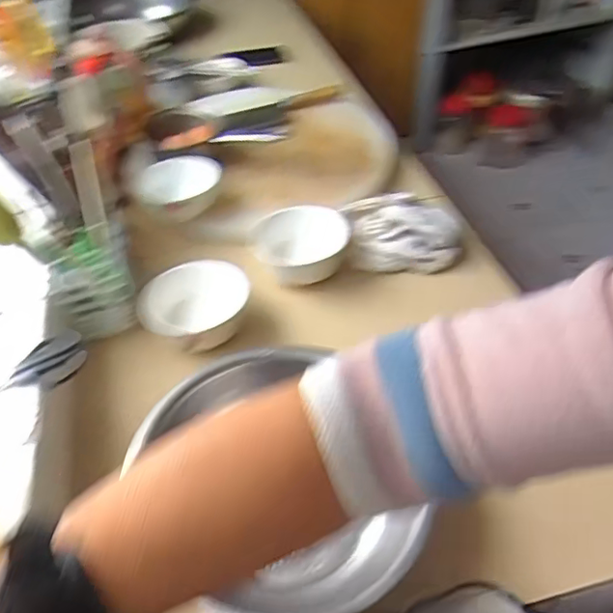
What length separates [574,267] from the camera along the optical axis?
1923mm

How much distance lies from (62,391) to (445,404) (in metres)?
0.443

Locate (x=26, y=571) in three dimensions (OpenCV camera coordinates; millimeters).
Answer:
(-103, 97, 206)

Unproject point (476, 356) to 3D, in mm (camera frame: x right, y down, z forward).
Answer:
(66, 20, 231)

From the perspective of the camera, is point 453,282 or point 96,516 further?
point 453,282

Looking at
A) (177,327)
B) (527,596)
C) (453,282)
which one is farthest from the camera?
(453,282)

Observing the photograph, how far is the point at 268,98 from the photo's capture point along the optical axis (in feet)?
3.669

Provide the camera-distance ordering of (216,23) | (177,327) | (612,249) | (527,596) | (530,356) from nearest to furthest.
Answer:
(530,356) → (527,596) → (177,327) → (216,23) → (612,249)

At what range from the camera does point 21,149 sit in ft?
2.309

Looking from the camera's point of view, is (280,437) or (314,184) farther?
(314,184)

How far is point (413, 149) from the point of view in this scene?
228.0 cm

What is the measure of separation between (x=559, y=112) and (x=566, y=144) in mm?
132

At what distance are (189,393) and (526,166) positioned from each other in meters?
2.036

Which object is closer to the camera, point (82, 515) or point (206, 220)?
point (82, 515)

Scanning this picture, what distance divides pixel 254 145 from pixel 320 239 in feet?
0.666

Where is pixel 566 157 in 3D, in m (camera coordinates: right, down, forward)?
(1.001, -0.575, 2.290)

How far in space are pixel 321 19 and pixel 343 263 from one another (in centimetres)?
154.9

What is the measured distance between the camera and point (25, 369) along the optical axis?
1.901 ft

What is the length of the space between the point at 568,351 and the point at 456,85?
7.107 ft

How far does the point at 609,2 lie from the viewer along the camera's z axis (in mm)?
2234

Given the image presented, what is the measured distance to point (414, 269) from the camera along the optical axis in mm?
824

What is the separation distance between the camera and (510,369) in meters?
0.222

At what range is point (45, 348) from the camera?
0.604 m
